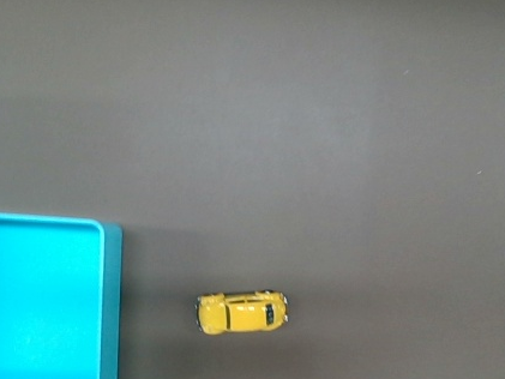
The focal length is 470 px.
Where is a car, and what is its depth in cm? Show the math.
Pixel: (244, 312)
Edge pixels: (197, 315), (287, 310)
Size in the image = sqrt((287 - 197)**2 + (315 - 310)**2) = 90 px
Actual size ~ 10.6 cm
Distance = focal length * actual size / size in the image = 470 * 10.6 / 90 = 55.4 cm
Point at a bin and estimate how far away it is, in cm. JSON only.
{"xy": [107, 352], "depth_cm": 51.7}
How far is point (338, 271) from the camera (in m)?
0.584
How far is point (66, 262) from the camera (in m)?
0.573
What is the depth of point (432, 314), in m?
0.592
